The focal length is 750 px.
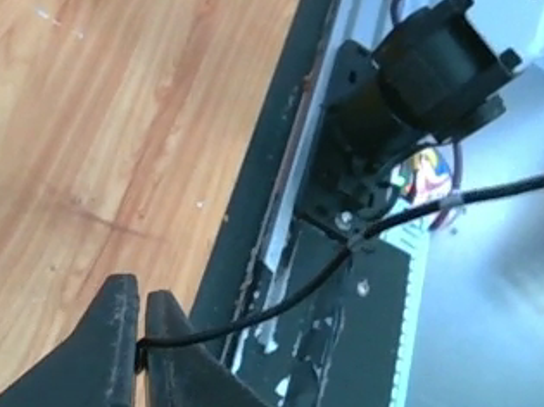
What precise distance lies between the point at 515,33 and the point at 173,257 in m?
0.253

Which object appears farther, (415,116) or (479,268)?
(479,268)

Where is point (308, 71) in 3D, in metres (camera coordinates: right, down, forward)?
(0.028, -0.110, 0.637)

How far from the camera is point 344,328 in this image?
52.8 centimetres

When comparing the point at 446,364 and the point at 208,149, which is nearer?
the point at 208,149

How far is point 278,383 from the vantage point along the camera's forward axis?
48.1 centimetres

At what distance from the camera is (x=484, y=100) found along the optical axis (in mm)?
507

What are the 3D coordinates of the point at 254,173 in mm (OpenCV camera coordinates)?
(-15, -22, 554)

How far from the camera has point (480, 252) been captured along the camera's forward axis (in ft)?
2.135

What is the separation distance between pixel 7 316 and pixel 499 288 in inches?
16.13

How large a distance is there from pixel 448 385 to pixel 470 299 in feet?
0.275

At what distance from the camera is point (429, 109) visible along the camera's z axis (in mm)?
518

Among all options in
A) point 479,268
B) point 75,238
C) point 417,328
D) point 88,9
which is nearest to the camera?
point 75,238

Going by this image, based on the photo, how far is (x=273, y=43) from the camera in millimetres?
626

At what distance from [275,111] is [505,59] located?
0.573ft

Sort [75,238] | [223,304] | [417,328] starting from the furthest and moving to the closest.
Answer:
1. [417,328]
2. [223,304]
3. [75,238]

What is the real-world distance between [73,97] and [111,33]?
7.0 cm

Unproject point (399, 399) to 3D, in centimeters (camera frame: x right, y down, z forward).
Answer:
(8.4, 13.4, 52.9)

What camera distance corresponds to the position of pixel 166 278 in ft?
1.535

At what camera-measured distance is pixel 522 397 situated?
1.968ft

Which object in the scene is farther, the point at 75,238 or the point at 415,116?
the point at 415,116

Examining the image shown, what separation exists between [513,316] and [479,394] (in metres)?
0.090

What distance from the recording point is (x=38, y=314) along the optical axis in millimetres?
408
